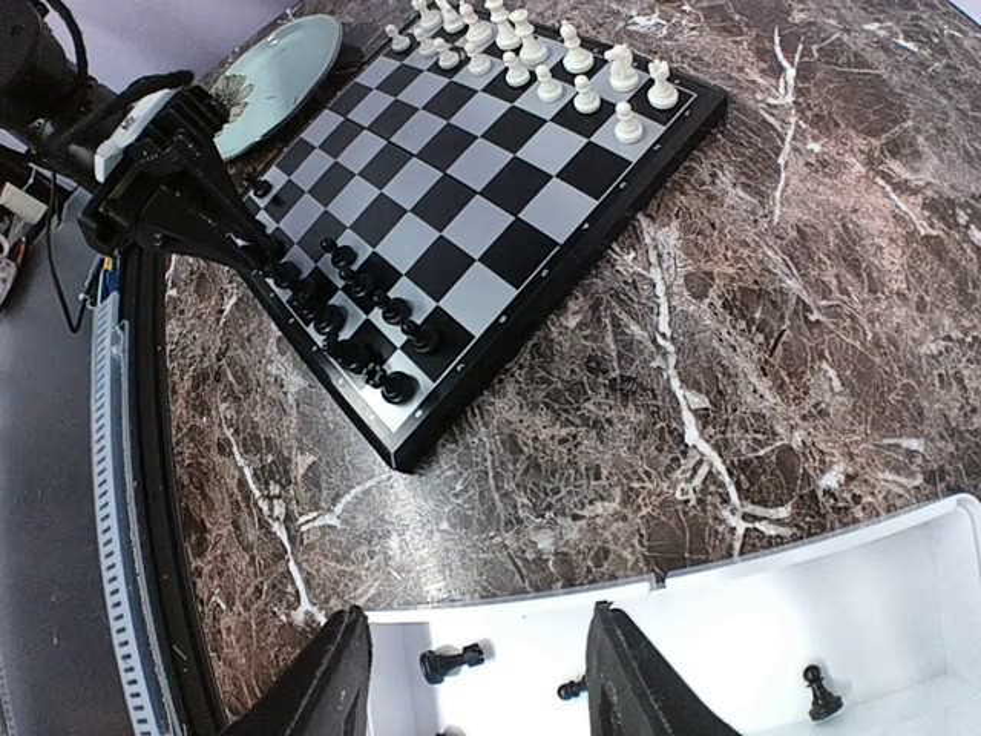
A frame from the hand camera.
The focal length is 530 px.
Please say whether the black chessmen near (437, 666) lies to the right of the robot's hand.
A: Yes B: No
B: No
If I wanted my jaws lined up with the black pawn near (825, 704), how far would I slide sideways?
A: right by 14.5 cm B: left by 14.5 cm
A: right by 14.5 cm
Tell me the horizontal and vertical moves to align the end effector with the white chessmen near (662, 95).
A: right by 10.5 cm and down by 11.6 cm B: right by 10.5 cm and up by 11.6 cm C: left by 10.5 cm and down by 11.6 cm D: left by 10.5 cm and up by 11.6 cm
B: right by 10.5 cm and up by 11.6 cm
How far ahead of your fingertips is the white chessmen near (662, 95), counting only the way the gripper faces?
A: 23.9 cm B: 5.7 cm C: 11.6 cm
A: 23.9 cm
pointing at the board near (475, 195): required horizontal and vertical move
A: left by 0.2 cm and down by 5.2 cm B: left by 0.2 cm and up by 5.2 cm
B: left by 0.2 cm and up by 5.2 cm
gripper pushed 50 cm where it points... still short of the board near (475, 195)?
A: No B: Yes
A: No
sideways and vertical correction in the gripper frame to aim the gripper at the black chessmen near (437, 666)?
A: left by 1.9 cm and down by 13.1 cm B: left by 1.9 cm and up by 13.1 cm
A: left by 1.9 cm and down by 13.1 cm
